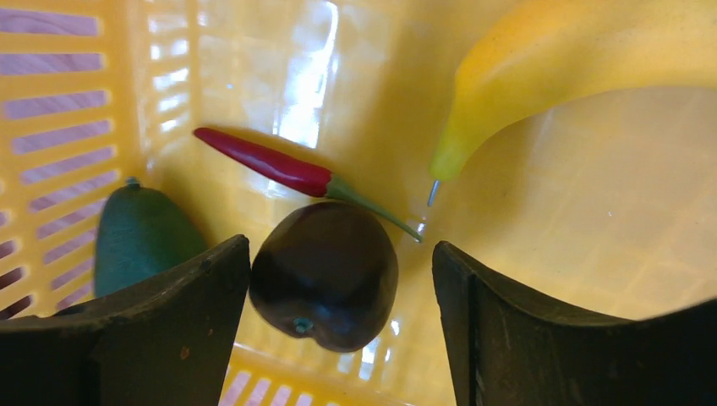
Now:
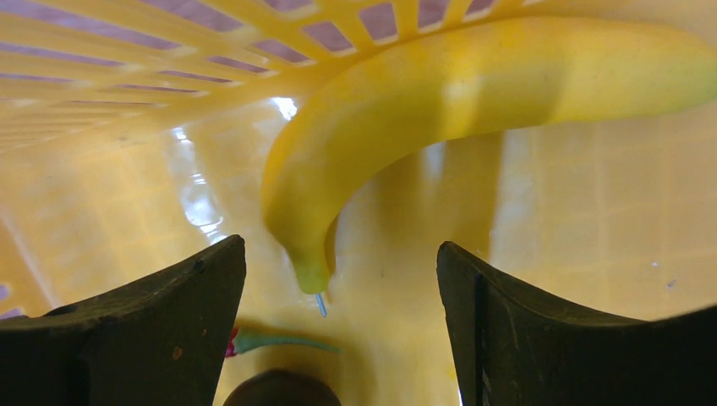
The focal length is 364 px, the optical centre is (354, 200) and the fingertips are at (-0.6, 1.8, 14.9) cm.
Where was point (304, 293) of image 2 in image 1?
[429, 174]
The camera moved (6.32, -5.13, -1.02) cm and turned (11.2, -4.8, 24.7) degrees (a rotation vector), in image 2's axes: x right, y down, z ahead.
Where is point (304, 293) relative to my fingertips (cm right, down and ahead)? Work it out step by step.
Match in image 1: (429, 174)
Lens distortion: small
With the camera's turn undone = (429, 174) rotated by (-11.2, 4.8, -24.7) degrees = (457, 207)
Parallax in x = 457 - 304 = 153 px
Pixels from centre = 457 - 354 = 103 px
Depth = (focal length × move right - pixels from centre × move ahead) / parallax = (364 × 6.32 - 103 × (-1.02)) / 153 = (2300.48 - (-105.06)) / 153 = 2405.54 / 153 = 15.7 cm
Right of the camera = (x - centre x) × depth / focal length = (304 - 354) × 15.7 / 364 = -2.2 cm
Down from the camera = (y - centre y) × depth / focal length = (293 - 200) × 15.7 / 364 = 4.0 cm
From the fingertips = (right, down, depth) - fingertips = (-2.2, 4.0, 15.7) - (-0.6, 1.8, 14.9) = (-1.6, 2.2, 0.8) cm
Between the fingers? no
